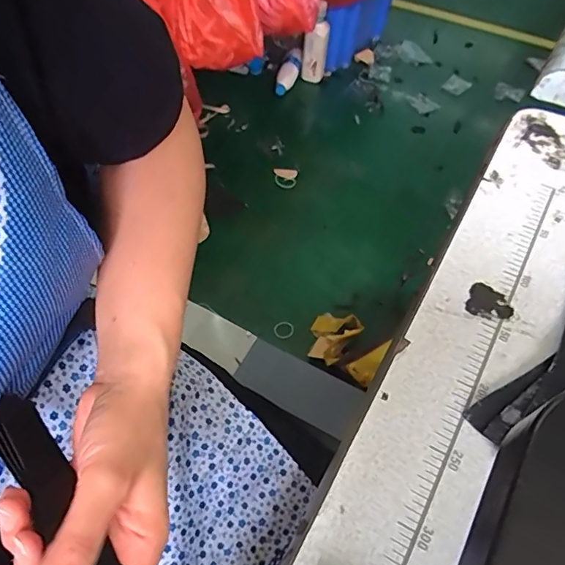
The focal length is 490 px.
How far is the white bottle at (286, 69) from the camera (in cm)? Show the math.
Opposite edges: (298, 48), (279, 96)
Real size ~ 18.3 cm
Apparent size = sqrt((298 - 279)**2 + (96 - 48)**2) = 52 px
Depth = focal length * real size / apparent size = 490 * 18.3 / 52 = 172.4 cm
